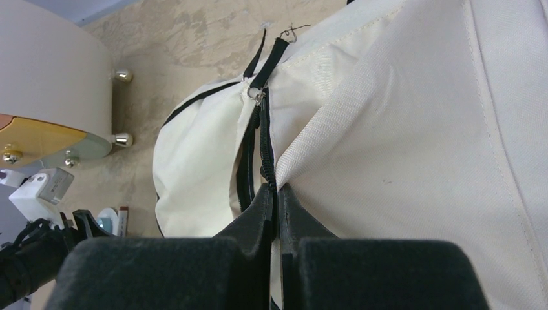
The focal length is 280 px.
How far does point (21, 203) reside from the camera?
33.3 cm

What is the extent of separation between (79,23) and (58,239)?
584 mm

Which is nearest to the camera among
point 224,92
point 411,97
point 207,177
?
point 411,97

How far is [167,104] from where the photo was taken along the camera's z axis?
0.466 meters

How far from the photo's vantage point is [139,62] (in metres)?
0.520

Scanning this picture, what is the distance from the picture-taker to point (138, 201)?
467mm

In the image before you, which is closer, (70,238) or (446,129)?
(446,129)

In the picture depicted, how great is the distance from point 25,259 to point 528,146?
50.4cm

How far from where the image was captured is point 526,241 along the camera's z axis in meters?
0.204

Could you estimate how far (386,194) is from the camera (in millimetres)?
209

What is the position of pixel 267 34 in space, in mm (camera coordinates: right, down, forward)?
(-17, -174, 389)

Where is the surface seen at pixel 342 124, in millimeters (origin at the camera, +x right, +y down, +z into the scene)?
(34, -19, 150)

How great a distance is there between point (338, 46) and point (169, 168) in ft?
0.697

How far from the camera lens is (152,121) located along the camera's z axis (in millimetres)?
478

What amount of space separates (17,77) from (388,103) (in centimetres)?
42.3

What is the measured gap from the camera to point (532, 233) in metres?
0.204

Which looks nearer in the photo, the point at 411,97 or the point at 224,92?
the point at 411,97
